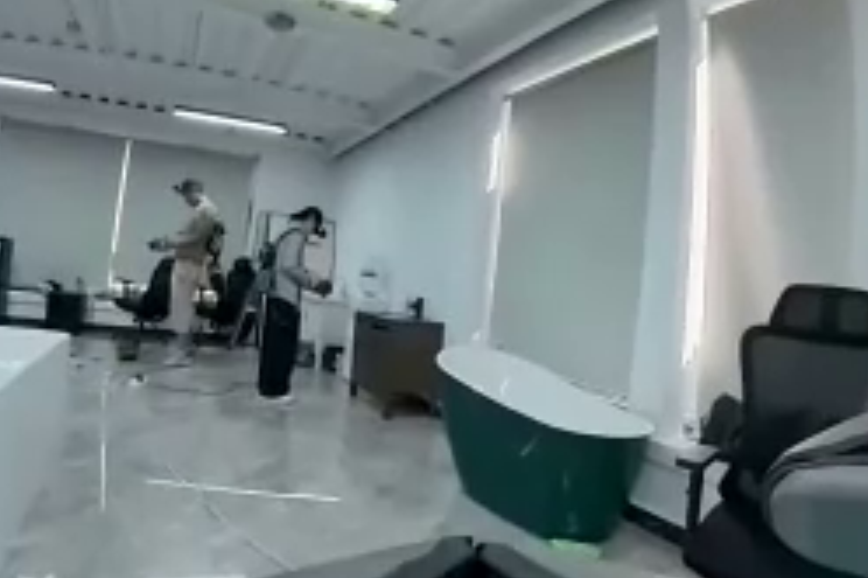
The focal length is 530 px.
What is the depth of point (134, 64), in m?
4.282
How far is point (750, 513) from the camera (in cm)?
142.2
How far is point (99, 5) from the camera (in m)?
3.331
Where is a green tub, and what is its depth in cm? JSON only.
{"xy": [544, 457], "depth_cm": 211.8}
